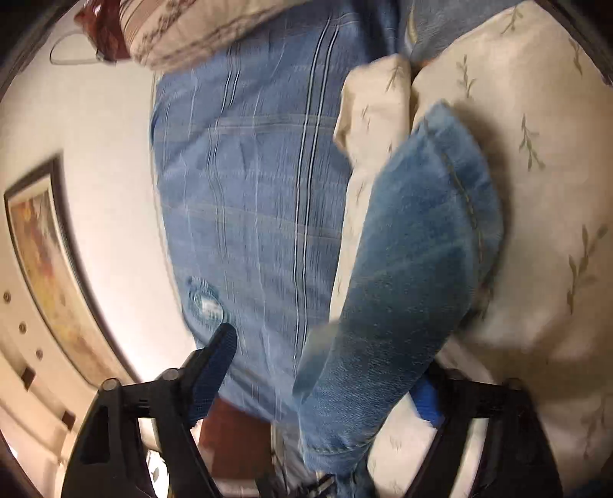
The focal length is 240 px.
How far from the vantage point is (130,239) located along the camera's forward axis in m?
0.705

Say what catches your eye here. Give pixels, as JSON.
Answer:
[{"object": "striped beige cushion", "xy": [199, 34]}]

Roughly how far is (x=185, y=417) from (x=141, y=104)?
2.791 feet

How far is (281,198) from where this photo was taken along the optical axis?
0.299 meters

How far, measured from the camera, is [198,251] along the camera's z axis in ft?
1.324

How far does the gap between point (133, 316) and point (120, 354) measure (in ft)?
1.895

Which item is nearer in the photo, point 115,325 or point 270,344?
point 270,344

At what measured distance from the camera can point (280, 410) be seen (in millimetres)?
573

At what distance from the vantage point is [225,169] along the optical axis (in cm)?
30.5

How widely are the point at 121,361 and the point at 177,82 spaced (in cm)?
170.1

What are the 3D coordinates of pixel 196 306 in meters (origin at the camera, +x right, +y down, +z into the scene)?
(-0.255, 0.104, 0.483)

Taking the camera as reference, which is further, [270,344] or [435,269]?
[270,344]

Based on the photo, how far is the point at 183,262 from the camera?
17.20 inches

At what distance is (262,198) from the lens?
1.009ft

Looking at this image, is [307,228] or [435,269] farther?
[307,228]

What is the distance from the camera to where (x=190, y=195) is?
35.2 cm

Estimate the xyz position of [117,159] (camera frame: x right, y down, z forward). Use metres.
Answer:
(-0.673, -0.351, 0.570)

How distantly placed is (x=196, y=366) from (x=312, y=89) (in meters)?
0.270
